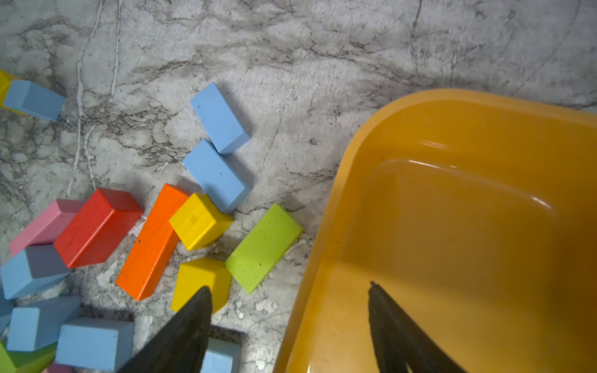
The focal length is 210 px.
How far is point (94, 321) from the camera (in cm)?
18.4
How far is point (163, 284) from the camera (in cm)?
18.6
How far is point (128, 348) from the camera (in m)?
0.177
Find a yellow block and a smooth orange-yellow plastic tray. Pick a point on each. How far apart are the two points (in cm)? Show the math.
Yellow block: pixel (200, 278), depth ≈ 14.9 cm
Smooth orange-yellow plastic tray: pixel (452, 96), depth ≈ 9.9 cm
Offset across the image ≈ 17.3 cm
Depth offset = 14.9 - 9.9 = 5.0 cm
Distance = sqrt(offset across the image^2 + depth offset^2) = sqrt(17.3^2 + 5.0^2) = 18.0 cm
